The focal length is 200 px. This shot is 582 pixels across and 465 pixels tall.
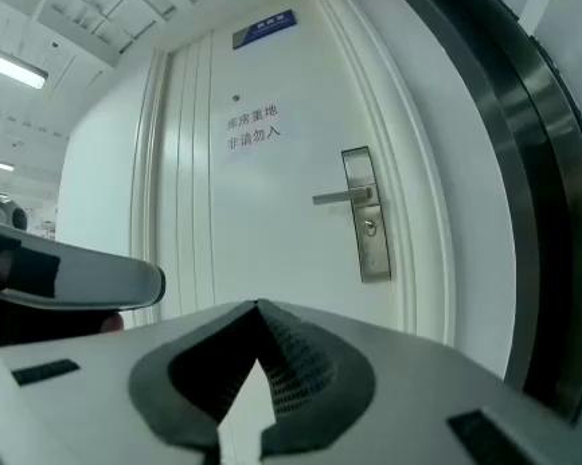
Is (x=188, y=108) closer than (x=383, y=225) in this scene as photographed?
No

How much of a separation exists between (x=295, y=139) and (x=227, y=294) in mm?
518

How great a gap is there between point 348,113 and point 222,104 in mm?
485

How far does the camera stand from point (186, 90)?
74.4 centimetres

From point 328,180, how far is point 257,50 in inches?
26.42

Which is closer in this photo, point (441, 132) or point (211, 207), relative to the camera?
point (441, 132)

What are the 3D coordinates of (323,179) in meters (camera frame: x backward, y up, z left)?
(-0.535, 0.141, -0.089)

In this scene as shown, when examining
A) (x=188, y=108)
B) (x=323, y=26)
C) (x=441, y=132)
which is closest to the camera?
(x=441, y=132)

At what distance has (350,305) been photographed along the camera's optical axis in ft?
1.593

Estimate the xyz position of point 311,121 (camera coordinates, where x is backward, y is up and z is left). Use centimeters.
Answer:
(-55.7, 32.9, -6.8)

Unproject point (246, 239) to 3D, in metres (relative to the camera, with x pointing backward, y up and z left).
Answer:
(-0.592, -0.023, 0.131)

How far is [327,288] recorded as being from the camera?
0.508m

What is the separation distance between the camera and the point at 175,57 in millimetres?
820

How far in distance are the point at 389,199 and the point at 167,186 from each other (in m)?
0.781

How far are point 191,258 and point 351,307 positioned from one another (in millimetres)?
521

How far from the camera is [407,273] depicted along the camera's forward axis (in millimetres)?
437

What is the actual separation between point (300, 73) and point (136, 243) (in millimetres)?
919

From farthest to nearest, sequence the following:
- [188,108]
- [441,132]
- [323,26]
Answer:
[188,108]
[323,26]
[441,132]

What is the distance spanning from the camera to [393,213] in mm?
464

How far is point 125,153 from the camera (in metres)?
0.762

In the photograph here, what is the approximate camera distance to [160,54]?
0.794m

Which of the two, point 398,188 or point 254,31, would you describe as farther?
point 254,31

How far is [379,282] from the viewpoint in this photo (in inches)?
18.35
